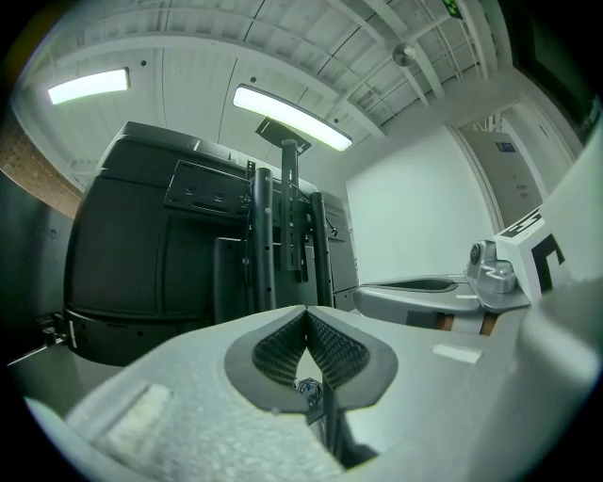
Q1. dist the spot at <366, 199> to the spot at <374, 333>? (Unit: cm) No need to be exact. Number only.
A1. 177

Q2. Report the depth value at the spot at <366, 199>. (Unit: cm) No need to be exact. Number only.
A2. 159

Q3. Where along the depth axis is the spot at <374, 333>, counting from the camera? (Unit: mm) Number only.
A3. 64

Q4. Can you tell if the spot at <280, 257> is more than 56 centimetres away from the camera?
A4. no

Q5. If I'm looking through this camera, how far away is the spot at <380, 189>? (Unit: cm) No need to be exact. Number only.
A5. 143

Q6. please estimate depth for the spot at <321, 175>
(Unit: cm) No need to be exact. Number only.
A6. 233

